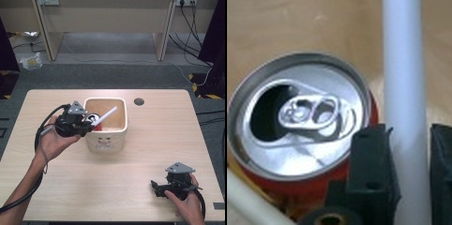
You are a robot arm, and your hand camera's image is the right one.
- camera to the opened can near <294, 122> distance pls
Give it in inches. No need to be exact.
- I'd say 6 inches.
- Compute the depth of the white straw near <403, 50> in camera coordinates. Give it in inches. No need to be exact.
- Roughly 5 inches.
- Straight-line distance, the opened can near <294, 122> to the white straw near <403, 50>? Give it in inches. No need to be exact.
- Approximately 2 inches.
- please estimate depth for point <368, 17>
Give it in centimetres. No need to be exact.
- It's about 29 centimetres away.
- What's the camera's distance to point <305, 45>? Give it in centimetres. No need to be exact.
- 29 centimetres from the camera.
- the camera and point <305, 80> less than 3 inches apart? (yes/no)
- no
